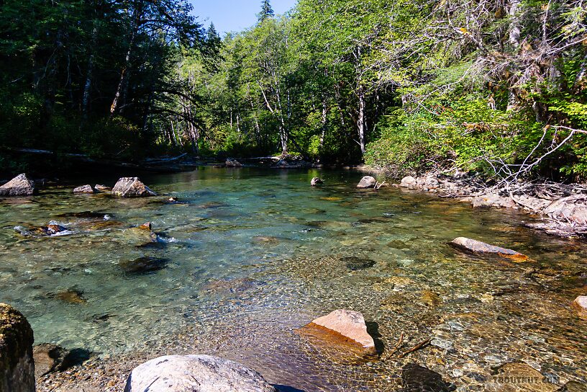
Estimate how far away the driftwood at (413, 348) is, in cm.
336.9
